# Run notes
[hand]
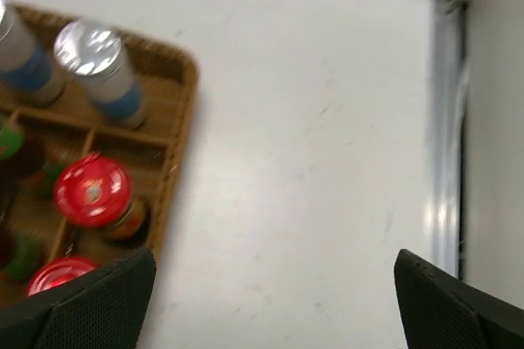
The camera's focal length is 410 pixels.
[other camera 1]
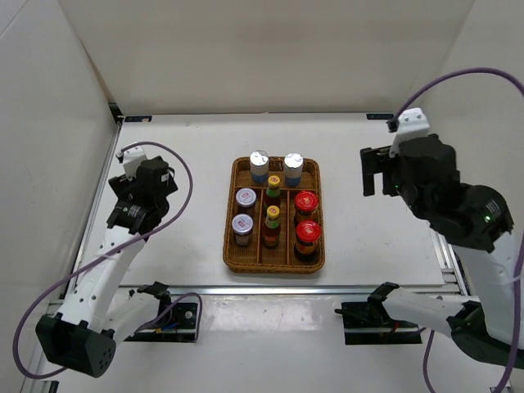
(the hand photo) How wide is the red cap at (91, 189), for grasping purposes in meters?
0.065

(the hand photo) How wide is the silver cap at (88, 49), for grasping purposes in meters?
0.059

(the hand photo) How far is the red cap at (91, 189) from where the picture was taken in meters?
0.360

